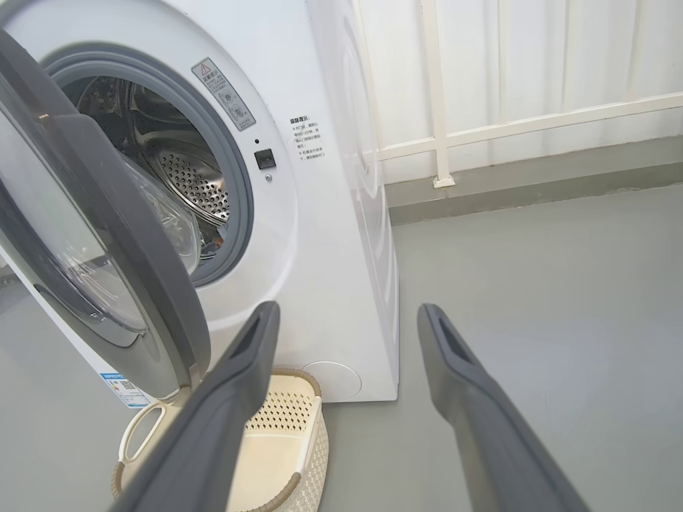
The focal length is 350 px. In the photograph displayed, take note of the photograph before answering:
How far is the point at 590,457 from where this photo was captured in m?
0.450

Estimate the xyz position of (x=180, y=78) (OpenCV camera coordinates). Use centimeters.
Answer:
(-18.0, -19.9, 37.9)

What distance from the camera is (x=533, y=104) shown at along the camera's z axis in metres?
1.076

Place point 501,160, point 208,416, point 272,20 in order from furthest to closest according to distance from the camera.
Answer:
point 501,160 > point 272,20 > point 208,416

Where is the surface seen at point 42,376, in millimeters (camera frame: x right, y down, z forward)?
(-814, 329, 903)

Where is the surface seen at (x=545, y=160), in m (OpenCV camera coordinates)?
(0.719, -0.337, 1.211)

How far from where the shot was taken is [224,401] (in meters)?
0.070

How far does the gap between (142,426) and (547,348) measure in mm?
693

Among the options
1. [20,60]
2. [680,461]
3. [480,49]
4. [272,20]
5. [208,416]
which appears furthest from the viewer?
[480,49]

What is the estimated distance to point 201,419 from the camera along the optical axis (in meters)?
0.065

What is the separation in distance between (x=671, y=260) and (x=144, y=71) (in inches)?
40.98

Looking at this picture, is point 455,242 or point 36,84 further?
point 455,242

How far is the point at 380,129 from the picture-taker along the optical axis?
1.129 meters

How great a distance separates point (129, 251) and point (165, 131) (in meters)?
0.558

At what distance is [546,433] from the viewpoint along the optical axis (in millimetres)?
485

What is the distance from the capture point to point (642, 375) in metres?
0.532

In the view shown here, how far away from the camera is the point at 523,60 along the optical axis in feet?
3.337

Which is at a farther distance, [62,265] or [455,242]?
[455,242]

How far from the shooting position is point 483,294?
31.64 inches

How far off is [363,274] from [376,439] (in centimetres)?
28.1

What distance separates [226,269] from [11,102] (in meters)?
0.332

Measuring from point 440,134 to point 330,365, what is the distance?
2.787 feet
